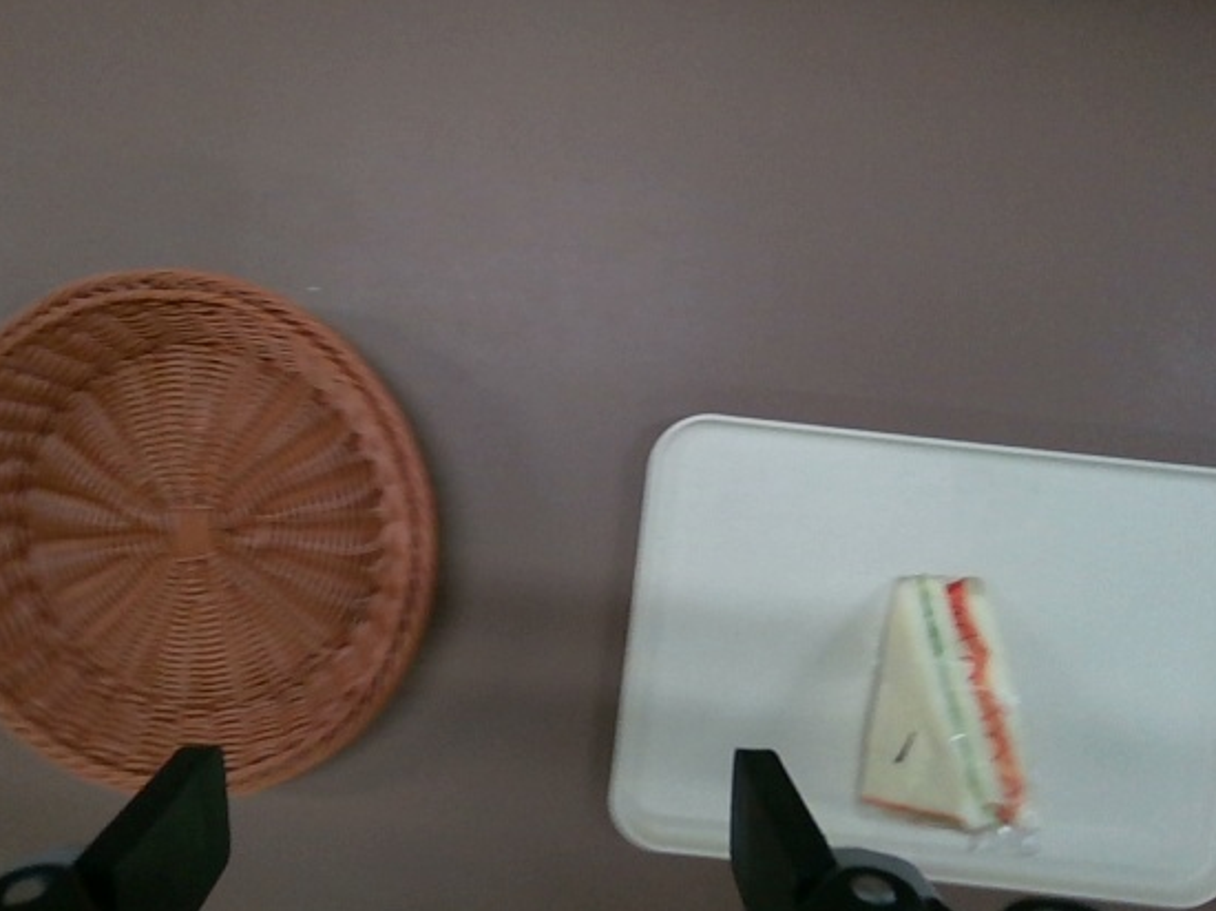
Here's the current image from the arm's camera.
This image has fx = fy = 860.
Q: Width across the sandwich, please. Answer in cm. Answer in a sentence.
A: Edge to edge, the sandwich spans 8.2 centimetres.
Q: Can you tell how far the basket is from the camera in cm? Answer in a sentence.
A: The basket appears at a camera distance of 51.0 centimetres.
Q: How long do you think the sandwich is in cm? Answer in a sentence.
A: The longest measurement of the sandwich is around 13.8 centimetres.
Q: What's the range from the camera to the tray in cm? Answer in a sentence.
A: The camera is separated from the tray by 51.3 centimetres.
